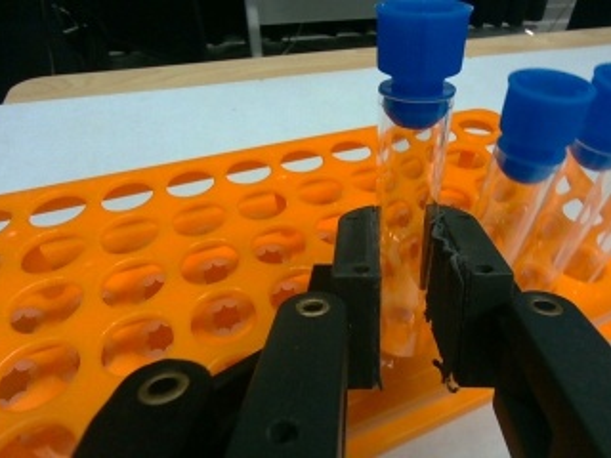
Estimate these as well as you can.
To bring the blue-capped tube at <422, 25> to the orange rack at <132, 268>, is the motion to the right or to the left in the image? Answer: left
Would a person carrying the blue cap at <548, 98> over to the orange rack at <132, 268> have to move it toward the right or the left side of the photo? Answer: left
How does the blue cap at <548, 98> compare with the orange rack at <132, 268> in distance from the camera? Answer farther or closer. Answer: closer
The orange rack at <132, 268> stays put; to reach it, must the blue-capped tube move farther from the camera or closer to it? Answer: farther
